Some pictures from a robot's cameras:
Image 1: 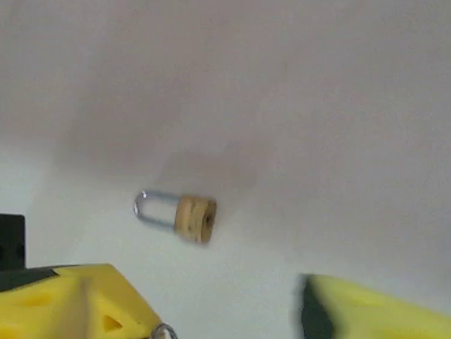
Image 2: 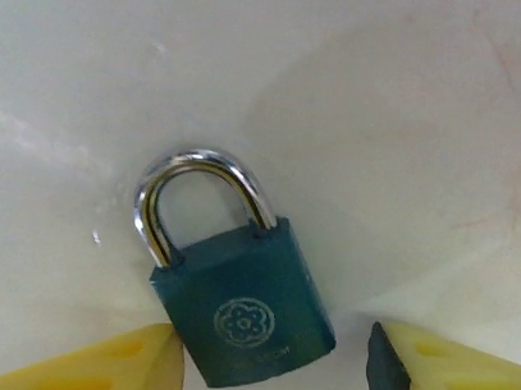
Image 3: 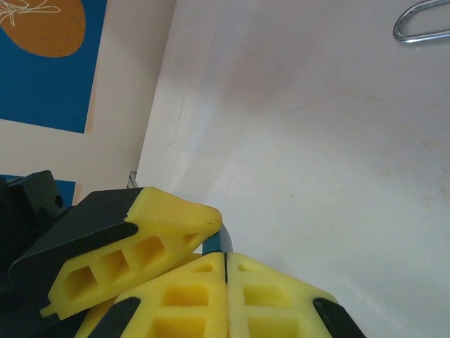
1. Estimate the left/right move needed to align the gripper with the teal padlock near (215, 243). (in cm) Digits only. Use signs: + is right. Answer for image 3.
-0.5
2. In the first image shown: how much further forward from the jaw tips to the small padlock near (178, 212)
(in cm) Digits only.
20.9
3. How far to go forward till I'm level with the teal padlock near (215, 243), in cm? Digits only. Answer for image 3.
1.2
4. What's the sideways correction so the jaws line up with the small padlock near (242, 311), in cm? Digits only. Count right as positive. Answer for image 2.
-0.6
